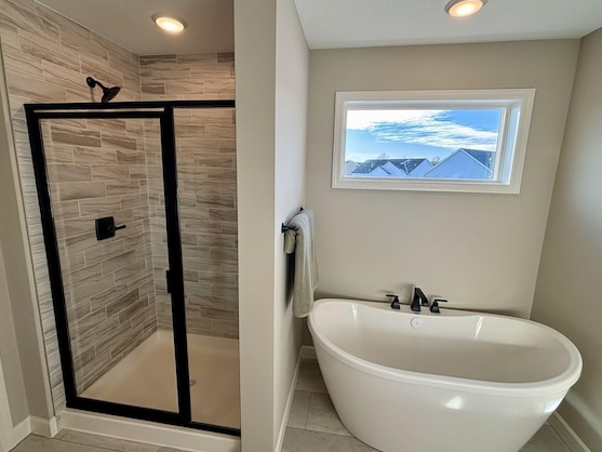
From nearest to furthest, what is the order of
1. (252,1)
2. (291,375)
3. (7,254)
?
(252,1)
(7,254)
(291,375)

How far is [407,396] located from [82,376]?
2.05 m

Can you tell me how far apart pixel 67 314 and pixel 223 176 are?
4.37 ft

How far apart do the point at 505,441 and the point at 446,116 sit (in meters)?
1.99

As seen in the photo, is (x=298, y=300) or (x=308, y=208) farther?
(x=308, y=208)

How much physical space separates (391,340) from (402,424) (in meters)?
0.63

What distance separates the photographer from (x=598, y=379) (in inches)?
62.4

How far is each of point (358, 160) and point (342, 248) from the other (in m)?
0.70

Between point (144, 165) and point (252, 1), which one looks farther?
point (144, 165)

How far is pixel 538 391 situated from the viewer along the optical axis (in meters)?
1.32

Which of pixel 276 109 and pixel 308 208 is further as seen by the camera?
pixel 308 208

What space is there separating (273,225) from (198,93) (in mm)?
1555

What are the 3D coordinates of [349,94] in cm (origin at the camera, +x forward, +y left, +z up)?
(200, -35, 95)

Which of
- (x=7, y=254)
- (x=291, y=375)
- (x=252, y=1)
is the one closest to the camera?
(x=252, y=1)

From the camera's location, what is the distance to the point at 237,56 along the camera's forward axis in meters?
1.14

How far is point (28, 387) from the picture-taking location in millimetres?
1695

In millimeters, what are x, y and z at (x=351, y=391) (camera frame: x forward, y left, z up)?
(1591, -284, -922)

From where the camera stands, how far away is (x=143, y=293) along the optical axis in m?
2.38

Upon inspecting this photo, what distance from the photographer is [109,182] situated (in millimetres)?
2038

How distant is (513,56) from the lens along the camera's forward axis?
5.83 feet

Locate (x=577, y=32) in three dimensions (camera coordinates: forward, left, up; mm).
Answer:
(1630, -1667, 1164)

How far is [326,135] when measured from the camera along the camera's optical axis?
2.09 metres

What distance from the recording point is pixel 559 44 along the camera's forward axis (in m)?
1.72
